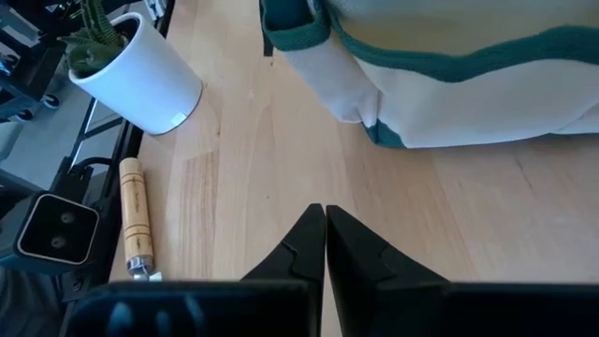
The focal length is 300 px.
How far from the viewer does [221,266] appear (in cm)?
18.5

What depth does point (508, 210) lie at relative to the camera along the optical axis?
0.455 ft

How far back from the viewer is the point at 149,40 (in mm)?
230

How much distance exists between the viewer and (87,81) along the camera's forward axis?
219 mm

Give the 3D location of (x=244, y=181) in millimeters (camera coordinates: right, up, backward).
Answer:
(-37, -10, -210)

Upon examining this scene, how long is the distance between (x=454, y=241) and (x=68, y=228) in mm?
245

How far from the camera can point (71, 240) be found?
0.210 meters

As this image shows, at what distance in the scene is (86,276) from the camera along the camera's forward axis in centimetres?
21.6

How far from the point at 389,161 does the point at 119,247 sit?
0.209 meters

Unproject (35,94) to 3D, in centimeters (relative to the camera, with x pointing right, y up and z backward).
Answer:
(-206.9, 56.7, -236.6)

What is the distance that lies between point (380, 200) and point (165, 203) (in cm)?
16.0

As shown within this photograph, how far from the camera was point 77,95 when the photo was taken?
242.7cm

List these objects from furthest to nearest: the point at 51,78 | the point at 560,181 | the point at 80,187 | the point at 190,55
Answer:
1. the point at 51,78
2. the point at 190,55
3. the point at 80,187
4. the point at 560,181

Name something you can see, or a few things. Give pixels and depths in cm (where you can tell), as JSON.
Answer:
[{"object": "white pot", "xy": [141, 82], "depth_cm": 23.3}, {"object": "bag", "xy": [449, 65]}]

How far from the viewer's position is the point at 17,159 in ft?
7.543

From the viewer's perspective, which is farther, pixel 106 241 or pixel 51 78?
pixel 51 78

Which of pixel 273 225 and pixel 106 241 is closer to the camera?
pixel 273 225

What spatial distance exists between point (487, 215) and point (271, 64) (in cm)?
19.7
